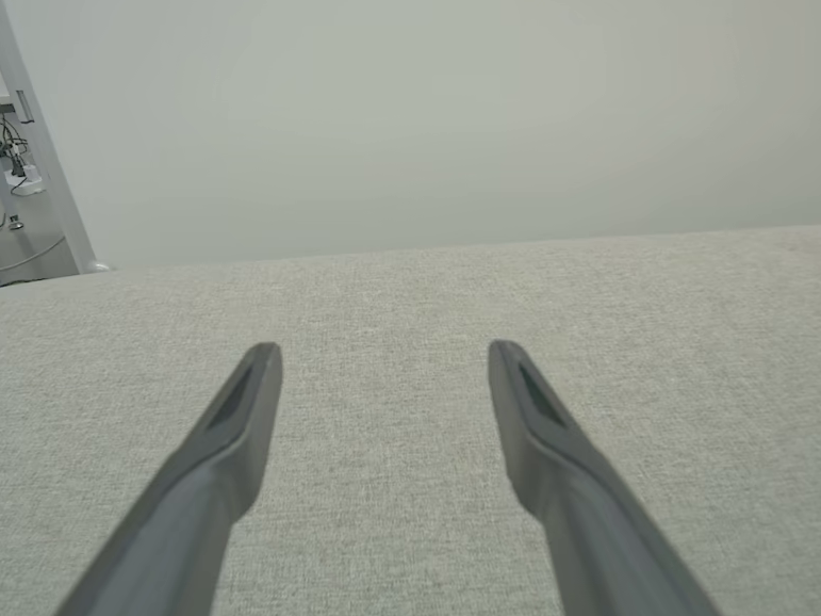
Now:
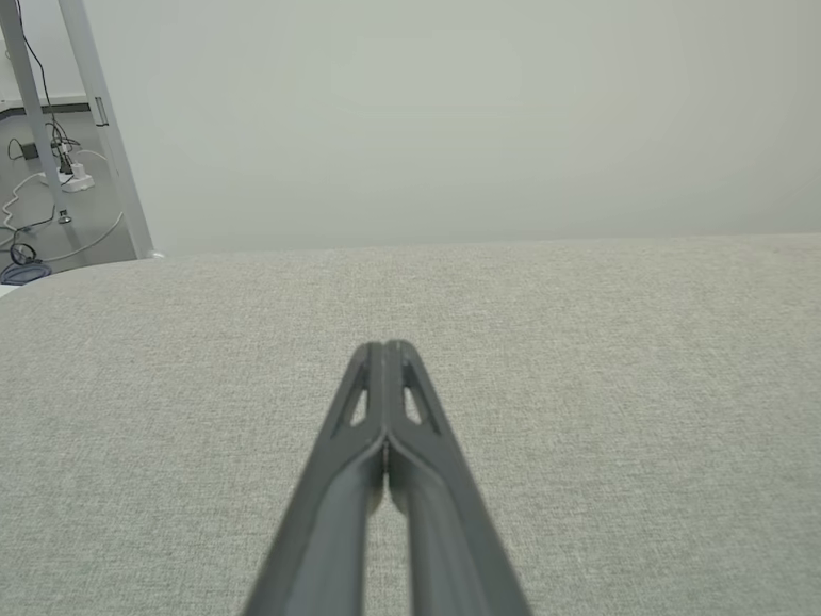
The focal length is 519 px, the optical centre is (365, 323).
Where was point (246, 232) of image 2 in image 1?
[198, 238]
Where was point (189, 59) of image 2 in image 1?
[119, 44]
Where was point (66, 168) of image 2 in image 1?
[19, 171]
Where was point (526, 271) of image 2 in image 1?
[511, 281]
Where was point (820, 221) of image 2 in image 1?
[816, 209]
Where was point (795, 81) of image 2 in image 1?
[792, 58]
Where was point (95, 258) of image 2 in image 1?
[46, 266]
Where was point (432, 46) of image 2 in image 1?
[396, 24]
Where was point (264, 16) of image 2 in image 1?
out of view
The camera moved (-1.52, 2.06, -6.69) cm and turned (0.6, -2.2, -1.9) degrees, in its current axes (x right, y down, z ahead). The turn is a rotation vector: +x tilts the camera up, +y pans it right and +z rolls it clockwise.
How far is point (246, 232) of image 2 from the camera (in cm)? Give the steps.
Match in image 1: (198, 238)
Lens distortion: small
Without the rotation = (198, 238) rotated by (-0.6, 2.2, 1.9) degrees = (223, 239)
Disparity in x = 223 - 246 = -23 px
Pixels from centre = 223 - 365 = -142 px
Depth = (focal length × move right - pixels from centre × move ahead) / disparity = (519 × (-1.52) - (-142) × (-6.69)) / (-23) = (-788.88 - 949.98) / (-23) = -1738.86 / (-23) = 75.6 cm
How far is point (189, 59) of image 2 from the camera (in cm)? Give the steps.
Match in image 1: (119, 44)
Lens distortion: small
Without the rotation = (119, 44) rotated by (-0.6, 2.2, 1.9) degrees = (153, 48)
Disparity in x = 153 - 189 = -36 px
Pixels from centre = 153 - 365 = -212 px
Depth = (focal length × move right - pixels from centre × move ahead) / disparity = (519 × (-1.52) - (-212) × (-6.69)) / (-36) = (-788.88 - 1418.28) / (-36) = -2207.16 / (-36) = 61.3 cm
